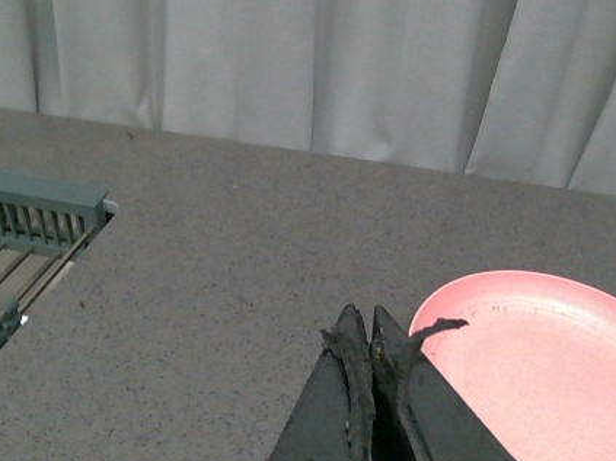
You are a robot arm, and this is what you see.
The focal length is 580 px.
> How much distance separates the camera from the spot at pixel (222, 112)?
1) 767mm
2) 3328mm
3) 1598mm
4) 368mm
1) 767mm
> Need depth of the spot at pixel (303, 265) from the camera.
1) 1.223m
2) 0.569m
2) 0.569m
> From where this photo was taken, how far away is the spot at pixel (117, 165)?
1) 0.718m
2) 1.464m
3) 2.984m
1) 0.718m
